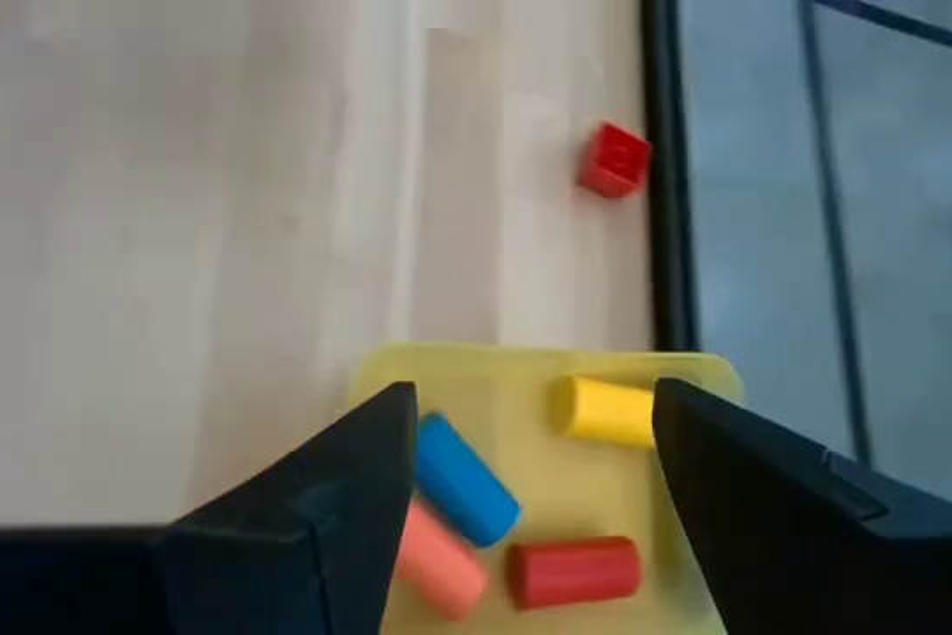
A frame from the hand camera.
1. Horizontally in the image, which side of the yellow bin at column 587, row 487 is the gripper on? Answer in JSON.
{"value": "left"}
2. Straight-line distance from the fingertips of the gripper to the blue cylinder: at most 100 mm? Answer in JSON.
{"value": false}
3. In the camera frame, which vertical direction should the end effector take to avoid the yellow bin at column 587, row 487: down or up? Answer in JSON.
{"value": "up"}
